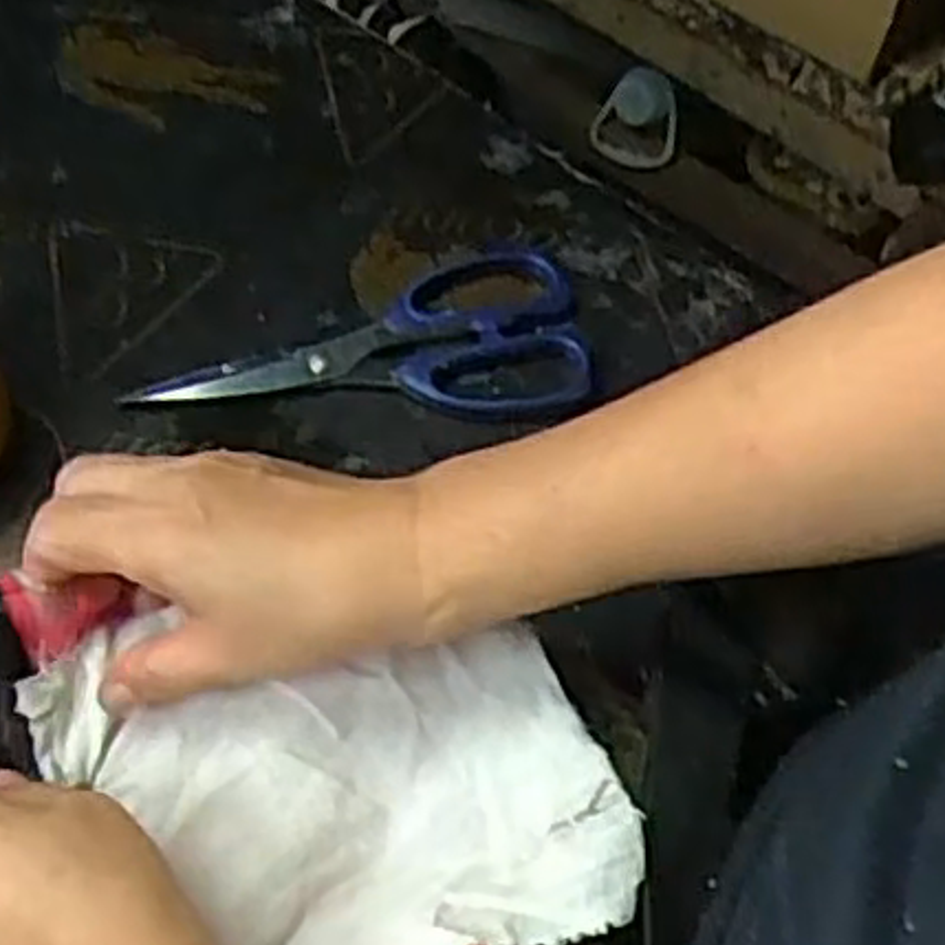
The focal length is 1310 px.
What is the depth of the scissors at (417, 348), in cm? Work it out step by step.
Edge pixels: (127, 394), (592, 394)
Real span across the line of sight: about 19.5 cm
Span in the image = 592 - 127 = 465 px
Distance from the camera = focal length * real span / span in the image = 1310 * 19.5 / 465 = 54.9 cm
